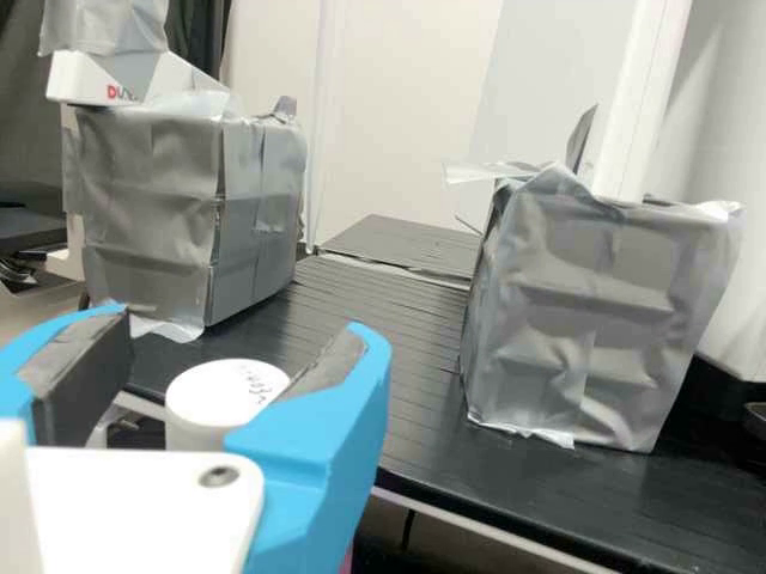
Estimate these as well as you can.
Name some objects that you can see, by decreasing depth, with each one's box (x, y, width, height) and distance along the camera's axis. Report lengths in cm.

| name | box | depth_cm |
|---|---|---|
| gray taped box | [63, 92, 243, 234] | 27.4 |
| gray taped box | [38, 0, 131, 56] | 26.1 |
| gray taped box | [461, 165, 281, 287] | 22.9 |

